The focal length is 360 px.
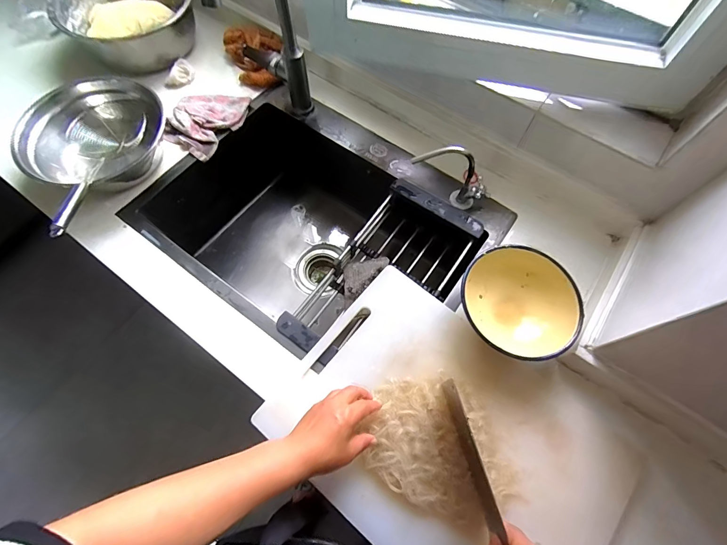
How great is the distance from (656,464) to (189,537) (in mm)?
565

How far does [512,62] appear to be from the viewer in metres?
0.641

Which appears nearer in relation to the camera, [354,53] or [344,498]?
[344,498]

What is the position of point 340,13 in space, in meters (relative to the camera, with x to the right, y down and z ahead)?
(-0.033, -0.372, 0.520)

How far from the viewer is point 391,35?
0.572m

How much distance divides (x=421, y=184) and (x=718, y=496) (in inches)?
24.00

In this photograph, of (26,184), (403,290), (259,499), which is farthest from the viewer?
(26,184)

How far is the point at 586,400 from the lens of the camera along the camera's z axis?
0.515m

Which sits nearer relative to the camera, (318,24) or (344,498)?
(344,498)

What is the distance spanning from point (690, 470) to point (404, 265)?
0.495m

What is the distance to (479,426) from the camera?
1.586 feet

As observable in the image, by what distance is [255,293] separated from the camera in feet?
2.586

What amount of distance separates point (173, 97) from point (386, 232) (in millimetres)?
507

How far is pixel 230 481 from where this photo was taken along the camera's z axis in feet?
1.120

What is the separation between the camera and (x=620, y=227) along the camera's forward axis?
2.015 ft

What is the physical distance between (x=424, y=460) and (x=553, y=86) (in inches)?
25.38

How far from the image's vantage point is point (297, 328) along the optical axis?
545mm

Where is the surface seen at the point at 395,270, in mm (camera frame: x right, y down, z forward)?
(52, -3, 588)

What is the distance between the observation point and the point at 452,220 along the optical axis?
640 mm

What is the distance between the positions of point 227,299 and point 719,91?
2.483ft

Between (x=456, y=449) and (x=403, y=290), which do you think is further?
(x=403, y=290)

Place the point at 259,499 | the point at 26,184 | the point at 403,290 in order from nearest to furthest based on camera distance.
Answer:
the point at 259,499, the point at 403,290, the point at 26,184

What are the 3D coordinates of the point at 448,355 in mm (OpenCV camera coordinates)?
(121, 119, 520)
